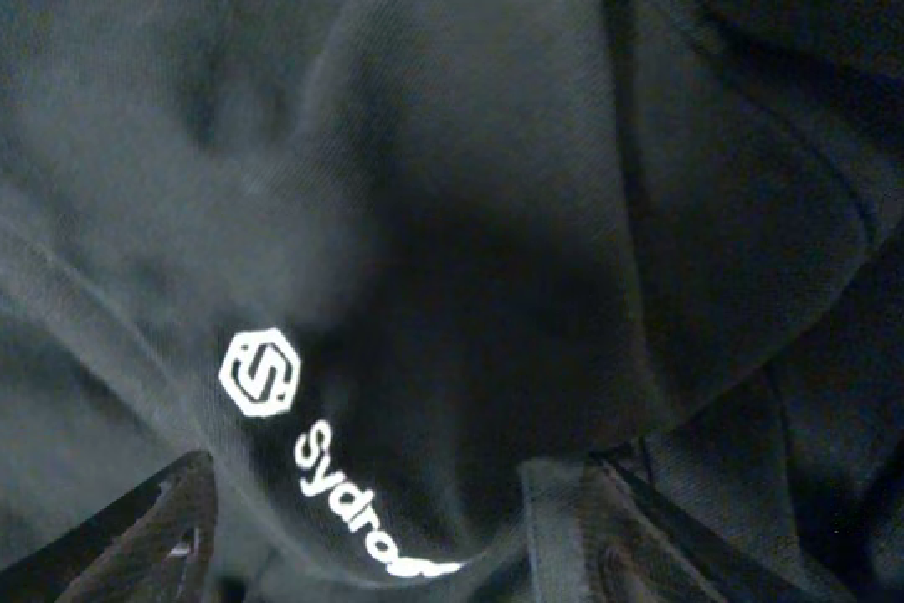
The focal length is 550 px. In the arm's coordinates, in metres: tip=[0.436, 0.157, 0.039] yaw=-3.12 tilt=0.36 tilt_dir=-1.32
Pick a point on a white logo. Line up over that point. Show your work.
White logo: pixel (318, 444)
Where the gripper would land: (407, 440)
Error right in the picture ~ -0.021 m
Error up in the picture ~ -0.003 m
Picture right, in the arm's axes = (cos(yaw), sin(yaw)) = (cos(-3.12), sin(-3.12)) = (-1.000, -0.022)
Picture up, in the arm's axes = (-sin(yaw), cos(yaw)) = (0.022, -1.000)
Move = error right * picture right + error up * picture up = -0.021 * (-1.000, -0.022) + (-0.003) * (0.022, -1.000) = (0.021, 0.003) m
New position = tip + move = (0.436, 0.157) + (0.021, 0.003) = (0.457, 0.160) m
Distance to move = sqrt(0.021**2 + 0.003**2) = 0.021 m
Lined up to begin with (within 0.02 m)? 0.021 >= 0.02, so no
